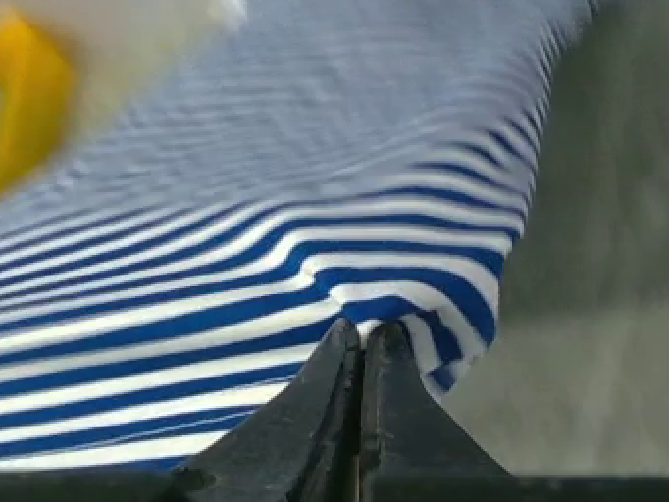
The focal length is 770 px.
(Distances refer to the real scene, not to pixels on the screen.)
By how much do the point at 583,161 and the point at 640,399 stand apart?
131 millimetres

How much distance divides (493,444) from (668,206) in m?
0.149

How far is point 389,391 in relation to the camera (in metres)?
0.104

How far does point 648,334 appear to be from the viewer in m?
0.360

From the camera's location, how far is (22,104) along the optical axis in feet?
2.371

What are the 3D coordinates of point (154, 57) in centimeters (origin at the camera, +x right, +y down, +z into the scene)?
(-16.1, -17.3, 70.2)

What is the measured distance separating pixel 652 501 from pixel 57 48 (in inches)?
32.06

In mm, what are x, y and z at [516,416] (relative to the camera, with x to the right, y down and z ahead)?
(94, 85, 390)

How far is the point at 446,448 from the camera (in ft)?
0.277

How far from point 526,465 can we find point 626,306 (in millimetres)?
93

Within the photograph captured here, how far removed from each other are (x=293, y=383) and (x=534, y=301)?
1.031 ft

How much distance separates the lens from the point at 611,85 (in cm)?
41.2

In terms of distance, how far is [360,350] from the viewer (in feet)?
0.413

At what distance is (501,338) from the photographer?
1.342 ft

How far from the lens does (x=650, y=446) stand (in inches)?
13.59

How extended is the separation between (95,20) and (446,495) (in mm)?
760

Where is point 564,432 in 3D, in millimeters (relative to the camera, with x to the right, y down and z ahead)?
(113, 89, 372)

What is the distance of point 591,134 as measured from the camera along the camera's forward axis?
0.411 m

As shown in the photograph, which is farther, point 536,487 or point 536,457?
point 536,457
